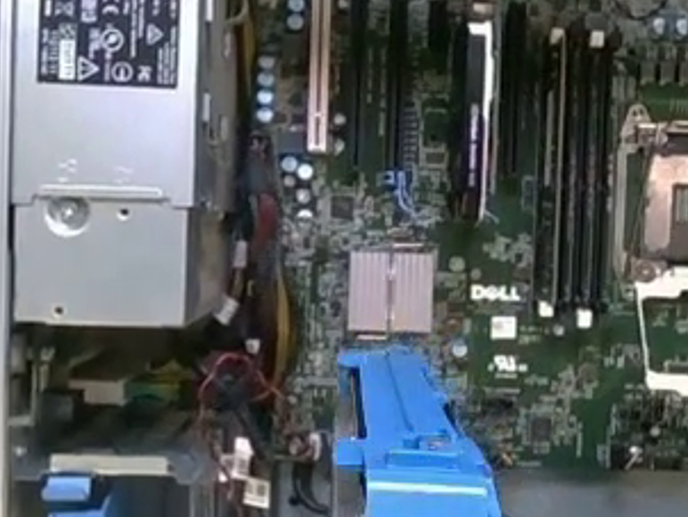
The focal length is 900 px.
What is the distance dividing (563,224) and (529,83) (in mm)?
76

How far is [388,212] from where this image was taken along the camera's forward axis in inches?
18.74

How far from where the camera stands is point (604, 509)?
49.4cm

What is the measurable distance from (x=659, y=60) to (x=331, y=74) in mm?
173

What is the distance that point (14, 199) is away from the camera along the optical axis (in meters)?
0.325

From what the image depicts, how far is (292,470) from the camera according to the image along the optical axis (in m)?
0.482

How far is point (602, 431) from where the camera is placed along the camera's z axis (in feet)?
1.584

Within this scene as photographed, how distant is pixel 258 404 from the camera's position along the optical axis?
0.427m

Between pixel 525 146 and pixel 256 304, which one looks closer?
pixel 256 304

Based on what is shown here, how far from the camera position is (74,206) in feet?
1.075

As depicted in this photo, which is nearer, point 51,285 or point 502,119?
point 51,285

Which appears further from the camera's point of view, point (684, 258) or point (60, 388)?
point (684, 258)

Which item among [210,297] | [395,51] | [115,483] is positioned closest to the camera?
[115,483]

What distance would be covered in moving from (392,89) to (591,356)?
0.579ft

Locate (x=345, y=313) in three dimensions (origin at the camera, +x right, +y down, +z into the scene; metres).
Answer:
(0.001, 0.029, 0.475)

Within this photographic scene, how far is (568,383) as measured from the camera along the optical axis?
482mm

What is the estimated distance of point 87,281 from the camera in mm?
327

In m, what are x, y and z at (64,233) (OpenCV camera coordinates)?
(-0.101, -0.009, 0.327)

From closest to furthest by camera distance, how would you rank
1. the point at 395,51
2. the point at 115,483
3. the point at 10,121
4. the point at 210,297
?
1. the point at 10,121
2. the point at 115,483
3. the point at 210,297
4. the point at 395,51

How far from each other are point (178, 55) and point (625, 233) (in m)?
0.266

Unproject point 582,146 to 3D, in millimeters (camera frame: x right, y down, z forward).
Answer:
(125, -58, 474)

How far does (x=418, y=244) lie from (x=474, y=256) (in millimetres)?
32

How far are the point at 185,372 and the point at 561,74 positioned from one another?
0.242 metres
